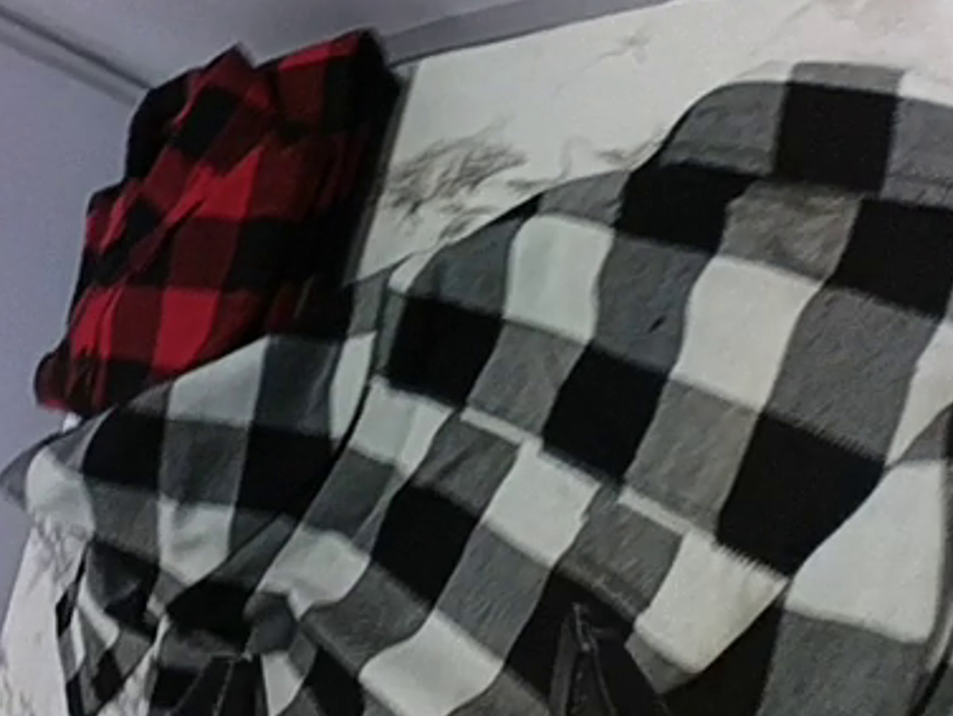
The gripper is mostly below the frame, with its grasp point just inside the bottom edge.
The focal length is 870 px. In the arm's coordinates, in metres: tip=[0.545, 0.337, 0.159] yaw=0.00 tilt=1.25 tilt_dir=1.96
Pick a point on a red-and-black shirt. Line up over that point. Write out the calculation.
Red-and-black shirt: at (211, 221)
Spot straight below the gripper: (810, 693)
Offset right in the picture ≈ -0.218 m
Offset up in the picture ≈ 0.241 m
Picture right, in the arm's axes = (cos(yaw), sin(yaw)) = (cos(0.00), sin(0.00)) = (1.000, 0.000)
Picture up, in the arm's axes = (-sin(yaw), cos(yaw)) = (0.000, 1.000)
Move = offset right × picture right + offset up × picture up = -0.218 × (1.000, 0.000) + 0.241 × (0.000, 1.000) = (-0.218, 0.241) m
Goal = tip + move = (0.545, 0.337) + (-0.218, 0.241) = (0.327, 0.578) m
Distance to move = √((-0.218)² + 0.241²) = 0.325 m
Lined up before moving (within 0.02 m)? 0.325 ≥ 0.02, so no
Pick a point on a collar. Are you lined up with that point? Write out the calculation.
Collar: at (906, 145)
Spot straight below the gripper: (810, 693)
Offset right in the picture ≈ 0.062 m
Offset up in the picture ≈ 0.129 m
Picture right, in the arm's axes = (cos(yaw), sin(yaw)) = (cos(0.00), sin(0.00)) = (1.000, 0.000)
Picture up, in the arm's axes = (-sin(yaw), cos(yaw)) = (0.000, 1.000)
Move = offset right × picture right + offset up × picture up = 0.062 × (1.000, 0.000) + 0.129 × (0.000, 1.000) = (0.062, 0.129) m
Goal = tip + move = (0.545, 0.337) + (0.062, 0.129) = (0.607, 0.466) m
Distance to move = √(0.062² + 0.129²) = 0.143 m
Lined up (within 0.02 m)? 0.143 ≥ 0.02, so no
